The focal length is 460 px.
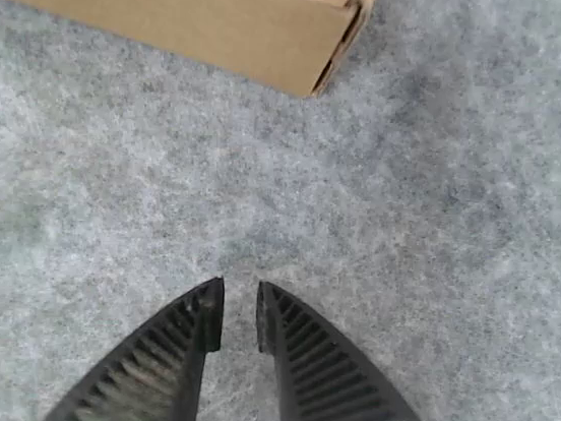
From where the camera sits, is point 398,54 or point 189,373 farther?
point 398,54

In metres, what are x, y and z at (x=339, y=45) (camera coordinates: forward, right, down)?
(0.132, 0.017, -0.047)

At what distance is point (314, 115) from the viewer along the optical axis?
167 mm

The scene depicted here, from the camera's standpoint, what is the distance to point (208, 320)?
0.378 ft

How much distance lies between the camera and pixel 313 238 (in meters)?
0.162

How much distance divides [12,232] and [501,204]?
17.3cm

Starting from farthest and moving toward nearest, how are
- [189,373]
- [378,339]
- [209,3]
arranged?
[378,339] > [209,3] > [189,373]

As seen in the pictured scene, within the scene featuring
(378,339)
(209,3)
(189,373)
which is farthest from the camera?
(378,339)

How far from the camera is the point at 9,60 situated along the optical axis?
0.514 ft

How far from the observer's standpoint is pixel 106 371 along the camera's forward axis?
92mm

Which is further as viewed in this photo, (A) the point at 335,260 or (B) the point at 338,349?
(A) the point at 335,260

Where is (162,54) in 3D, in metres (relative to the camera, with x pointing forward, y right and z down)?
(0.163, -0.042, -0.055)

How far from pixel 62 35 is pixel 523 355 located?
19.5cm

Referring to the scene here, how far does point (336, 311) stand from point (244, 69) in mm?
89

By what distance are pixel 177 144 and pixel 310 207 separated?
5.2 cm

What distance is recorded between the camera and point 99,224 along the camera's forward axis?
154 mm

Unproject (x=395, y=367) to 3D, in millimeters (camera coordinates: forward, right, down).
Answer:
(156, 39, 54)

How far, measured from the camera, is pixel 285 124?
165 millimetres

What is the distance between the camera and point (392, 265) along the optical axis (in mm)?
163

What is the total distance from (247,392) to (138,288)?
2.00 inches

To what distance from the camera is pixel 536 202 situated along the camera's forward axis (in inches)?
6.75

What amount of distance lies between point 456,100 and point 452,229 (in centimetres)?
4.9

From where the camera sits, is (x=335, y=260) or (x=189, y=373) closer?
(x=189, y=373)
